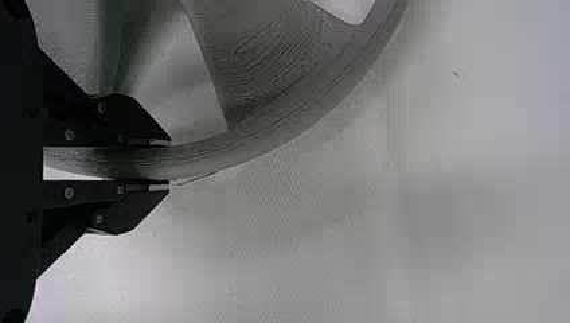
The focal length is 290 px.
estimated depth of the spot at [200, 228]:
17.3 centimeters
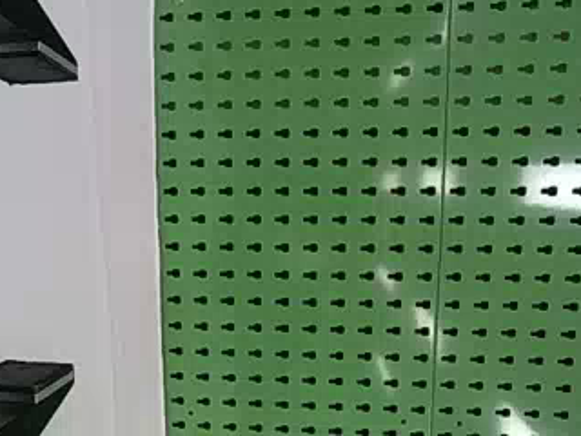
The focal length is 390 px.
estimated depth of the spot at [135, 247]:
64.5 centimeters
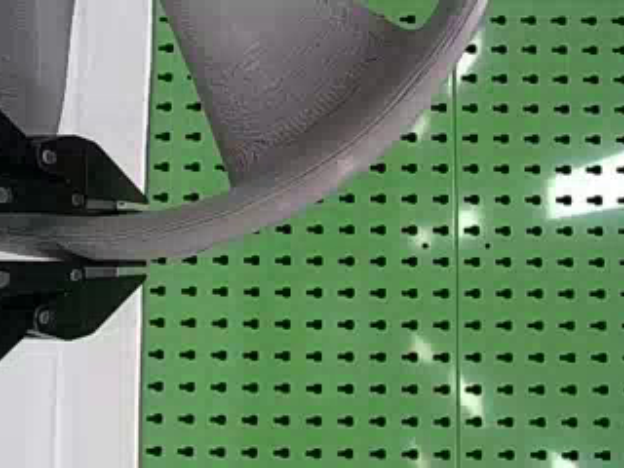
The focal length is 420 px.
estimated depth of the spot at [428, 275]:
66.0 centimeters
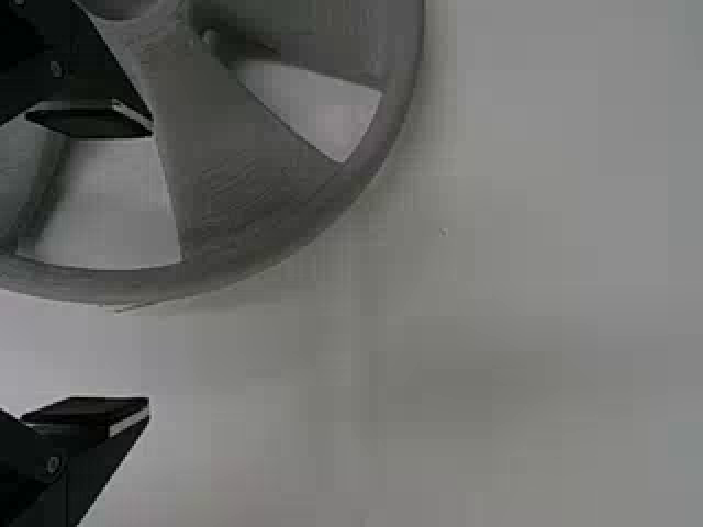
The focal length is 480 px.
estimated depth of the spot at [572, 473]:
28.5 centimeters
